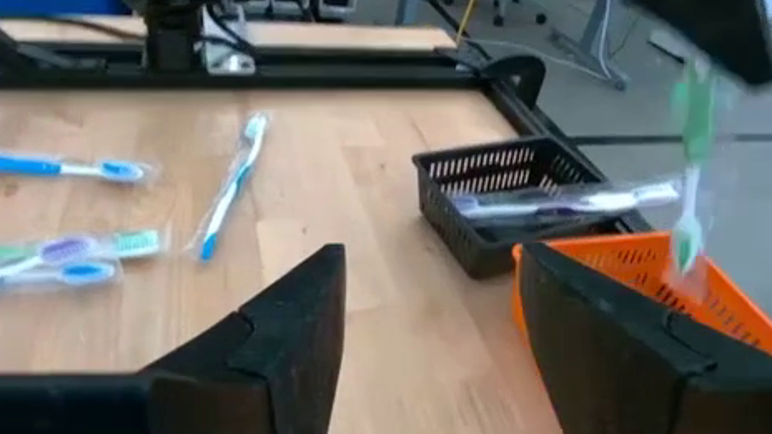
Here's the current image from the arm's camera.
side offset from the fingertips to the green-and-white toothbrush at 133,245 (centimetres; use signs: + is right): -18
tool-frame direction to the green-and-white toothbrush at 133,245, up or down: down
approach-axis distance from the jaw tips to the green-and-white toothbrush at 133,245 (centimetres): 24
